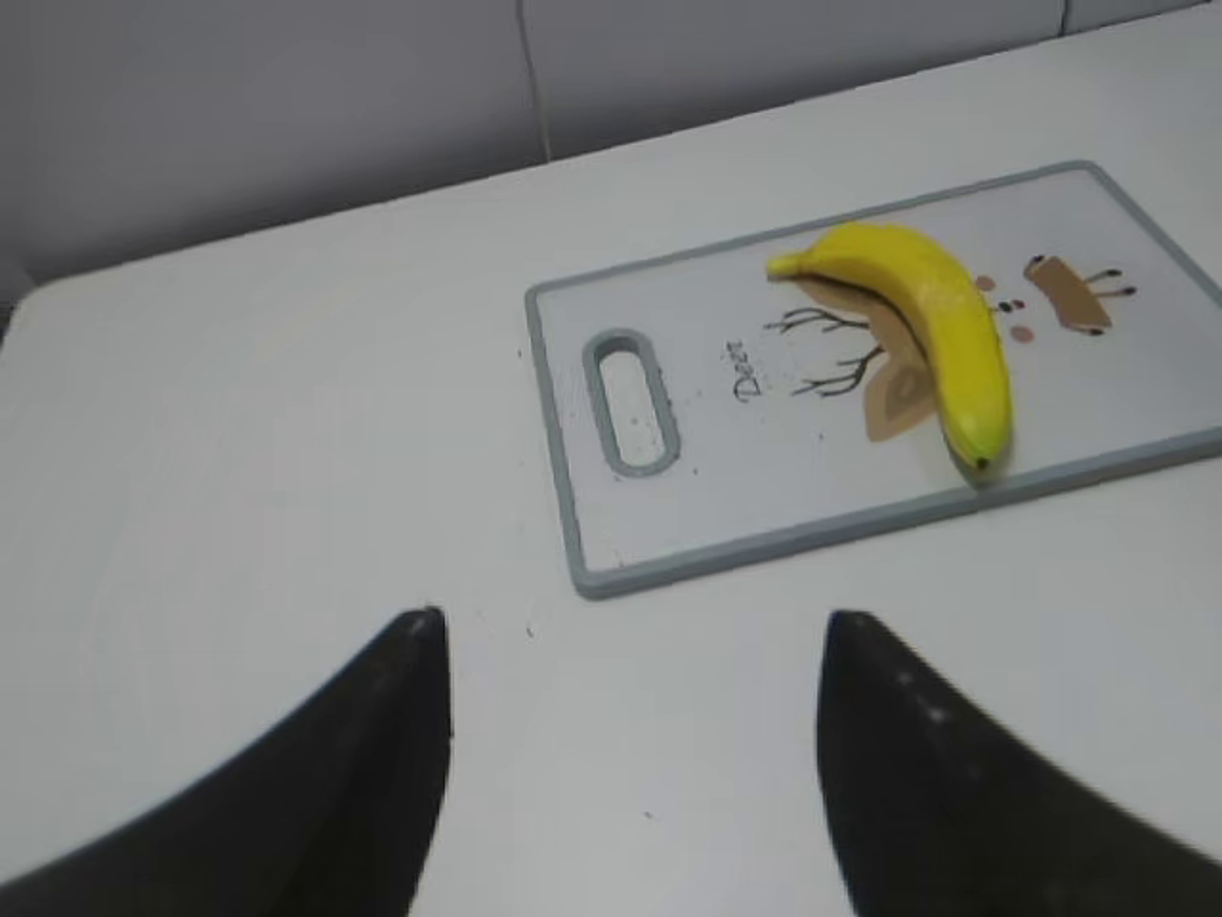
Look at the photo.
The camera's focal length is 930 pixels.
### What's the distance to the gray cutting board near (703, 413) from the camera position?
482mm

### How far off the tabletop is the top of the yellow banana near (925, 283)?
39mm

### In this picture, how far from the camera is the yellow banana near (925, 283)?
475mm

